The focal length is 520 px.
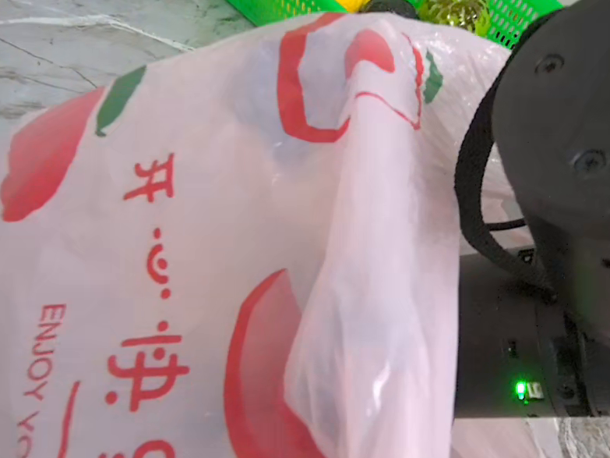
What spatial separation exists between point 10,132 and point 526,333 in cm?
38.9

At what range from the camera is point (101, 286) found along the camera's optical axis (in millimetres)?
178

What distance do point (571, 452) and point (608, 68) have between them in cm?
31.7

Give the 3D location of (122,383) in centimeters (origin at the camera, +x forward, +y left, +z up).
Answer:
(15.8, 5.0, -4.2)

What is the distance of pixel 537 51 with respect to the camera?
0.108 meters

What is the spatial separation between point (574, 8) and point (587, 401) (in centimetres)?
10.7

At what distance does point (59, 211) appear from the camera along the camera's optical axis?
20.1 centimetres

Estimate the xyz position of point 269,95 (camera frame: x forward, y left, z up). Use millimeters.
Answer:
(160, 9, 36)

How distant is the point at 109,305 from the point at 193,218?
0.124 feet

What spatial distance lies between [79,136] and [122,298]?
0.067m

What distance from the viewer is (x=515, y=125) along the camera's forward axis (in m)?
0.102

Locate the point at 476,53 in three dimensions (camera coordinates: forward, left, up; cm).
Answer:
(14.1, -4.8, 4.5)

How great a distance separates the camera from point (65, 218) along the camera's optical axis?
19.8cm

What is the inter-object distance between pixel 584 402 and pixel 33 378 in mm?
172

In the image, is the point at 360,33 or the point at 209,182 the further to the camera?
the point at 209,182

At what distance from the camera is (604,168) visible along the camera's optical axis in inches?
3.42

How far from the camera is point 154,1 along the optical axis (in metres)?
0.549

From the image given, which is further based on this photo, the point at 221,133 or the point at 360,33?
the point at 221,133

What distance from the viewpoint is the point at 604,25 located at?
0.101 m

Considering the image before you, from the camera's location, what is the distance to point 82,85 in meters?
0.459
